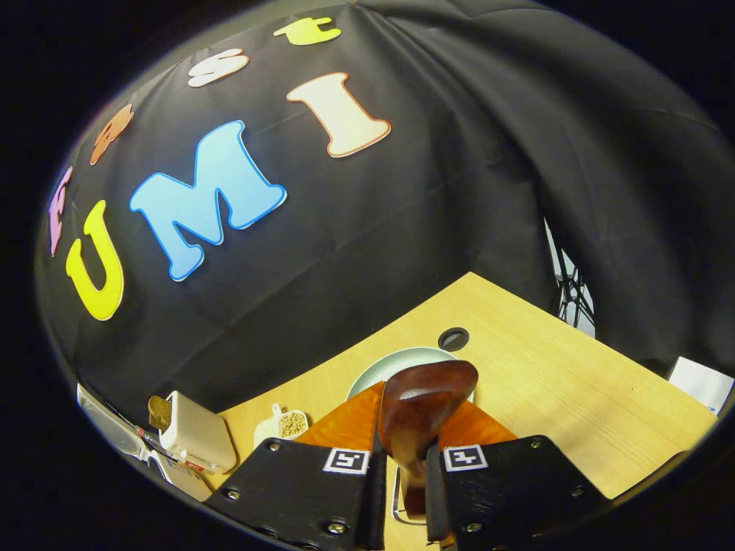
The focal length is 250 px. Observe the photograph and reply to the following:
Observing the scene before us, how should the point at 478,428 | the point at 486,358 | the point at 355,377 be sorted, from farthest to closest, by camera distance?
the point at 355,377 → the point at 486,358 → the point at 478,428

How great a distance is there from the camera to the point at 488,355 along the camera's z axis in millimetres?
320

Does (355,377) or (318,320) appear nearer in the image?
(355,377)

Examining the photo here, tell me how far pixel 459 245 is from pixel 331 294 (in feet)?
1.16

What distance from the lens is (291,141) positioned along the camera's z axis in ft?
1.51

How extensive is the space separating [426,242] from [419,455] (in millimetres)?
552

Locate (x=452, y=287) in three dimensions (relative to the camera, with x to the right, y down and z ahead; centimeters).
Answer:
(18.5, 2.9, 51.7)

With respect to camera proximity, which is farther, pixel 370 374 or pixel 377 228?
pixel 377 228

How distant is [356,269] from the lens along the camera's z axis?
22.27 inches

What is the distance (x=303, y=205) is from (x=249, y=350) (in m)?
0.42

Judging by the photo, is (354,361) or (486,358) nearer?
(486,358)

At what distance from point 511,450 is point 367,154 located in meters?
0.59

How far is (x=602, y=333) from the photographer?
45.2 cm

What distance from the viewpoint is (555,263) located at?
587 mm

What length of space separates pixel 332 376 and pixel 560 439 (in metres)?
0.41

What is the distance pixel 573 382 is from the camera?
0.20 meters

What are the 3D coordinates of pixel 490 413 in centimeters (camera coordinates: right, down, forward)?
(14.9, 20.1, 23.7)

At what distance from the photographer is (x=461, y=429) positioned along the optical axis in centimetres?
7.8

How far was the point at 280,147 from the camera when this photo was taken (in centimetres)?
45.8

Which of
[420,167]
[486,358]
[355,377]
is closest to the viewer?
[486,358]

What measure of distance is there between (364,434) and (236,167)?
0.58 meters

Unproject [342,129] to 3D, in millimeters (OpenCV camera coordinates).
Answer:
(-71, -379, 475)

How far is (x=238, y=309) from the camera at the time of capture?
520 mm
